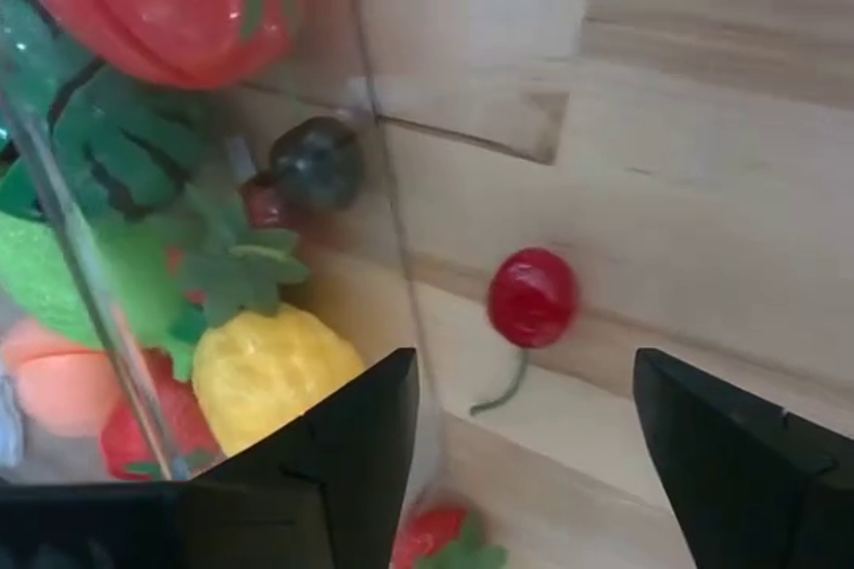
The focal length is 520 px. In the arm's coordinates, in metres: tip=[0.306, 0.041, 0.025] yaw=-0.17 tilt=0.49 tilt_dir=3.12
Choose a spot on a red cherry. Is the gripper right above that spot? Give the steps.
Red cherry: pixel (533, 296)
Spot straight below the gripper: (589, 310)
Offset right in the image ≈ -0.011 m
Offset up in the image ≈ 0.008 m
Image right, in the arm's axes = (cos(yaw), sin(yaw)) = (cos(-0.17), sin(-0.17)) = (0.986, -0.169)
Image up, in the arm's axes = (-sin(yaw), cos(yaw)) = (0.169, 0.986)
Move = offset right · image right + offset up · image up = -0.011 · (0.986, -0.169) + 0.008 · (0.169, 0.986) = (-0.009, 0.010) m
Goal = tip + move = (0.306, 0.041) + (-0.009, 0.010) = (0.297, 0.051) m
Length of the move = √((-0.009)² + 0.010²) = 0.013 m
Lined up (within 0.02 m)? 0.013 < 0.02, so yes
